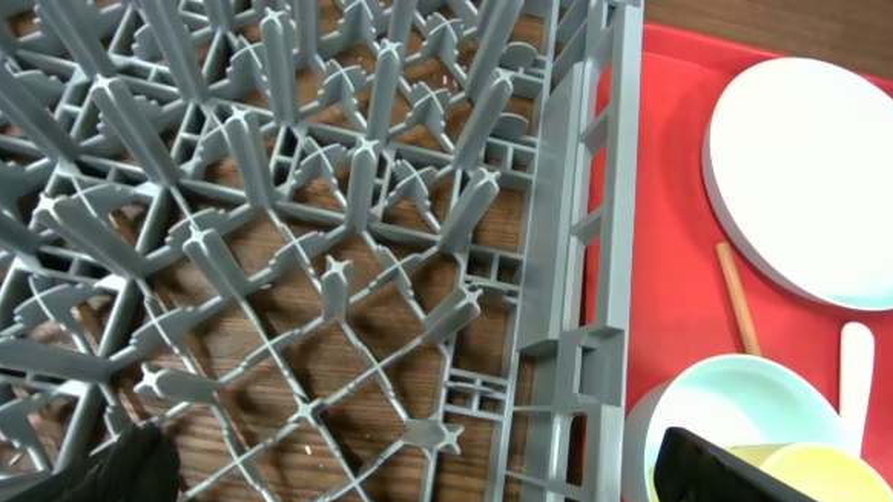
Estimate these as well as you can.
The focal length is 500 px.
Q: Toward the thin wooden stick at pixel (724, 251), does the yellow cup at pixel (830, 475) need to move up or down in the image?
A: Up.
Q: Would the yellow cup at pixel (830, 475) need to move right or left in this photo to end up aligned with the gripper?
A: Left.
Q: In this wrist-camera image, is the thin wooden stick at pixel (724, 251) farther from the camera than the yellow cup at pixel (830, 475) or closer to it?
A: Farther.
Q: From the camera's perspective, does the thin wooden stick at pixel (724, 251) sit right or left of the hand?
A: Right.
